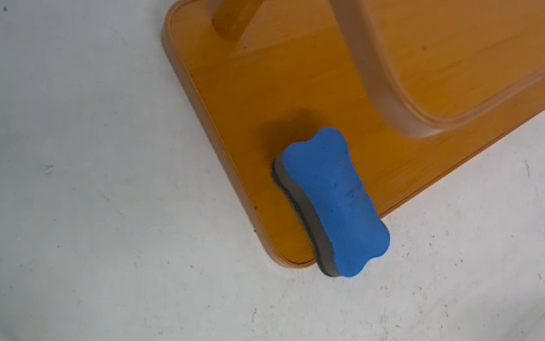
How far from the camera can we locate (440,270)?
0.890 ft

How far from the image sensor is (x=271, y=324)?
0.226 metres

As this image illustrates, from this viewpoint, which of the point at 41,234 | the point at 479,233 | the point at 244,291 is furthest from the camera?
the point at 479,233

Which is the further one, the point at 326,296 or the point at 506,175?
the point at 506,175

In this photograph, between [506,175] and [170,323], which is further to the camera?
[506,175]

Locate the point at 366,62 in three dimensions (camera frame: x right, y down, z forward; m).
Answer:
(0.024, -0.024, 0.106)

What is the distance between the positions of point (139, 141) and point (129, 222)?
0.036m

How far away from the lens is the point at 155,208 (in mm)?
218

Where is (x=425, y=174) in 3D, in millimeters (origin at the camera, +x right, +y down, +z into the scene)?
(104, 3, 273)

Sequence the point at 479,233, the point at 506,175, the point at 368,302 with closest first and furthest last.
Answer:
the point at 368,302
the point at 479,233
the point at 506,175

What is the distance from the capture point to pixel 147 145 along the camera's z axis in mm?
222

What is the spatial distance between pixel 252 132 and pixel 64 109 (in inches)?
3.14

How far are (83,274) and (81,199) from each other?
0.030 metres

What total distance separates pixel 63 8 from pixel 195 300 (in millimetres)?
132

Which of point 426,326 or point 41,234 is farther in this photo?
point 426,326

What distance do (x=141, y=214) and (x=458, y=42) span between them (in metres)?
0.158

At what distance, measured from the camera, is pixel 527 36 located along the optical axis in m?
0.123

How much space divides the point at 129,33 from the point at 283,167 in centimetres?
9.0

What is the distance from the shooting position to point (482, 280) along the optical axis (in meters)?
0.284

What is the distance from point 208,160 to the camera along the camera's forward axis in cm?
23.1

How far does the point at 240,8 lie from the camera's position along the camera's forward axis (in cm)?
21.0

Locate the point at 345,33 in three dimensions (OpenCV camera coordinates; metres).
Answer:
(0.019, -0.031, 0.108)

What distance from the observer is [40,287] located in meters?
0.197
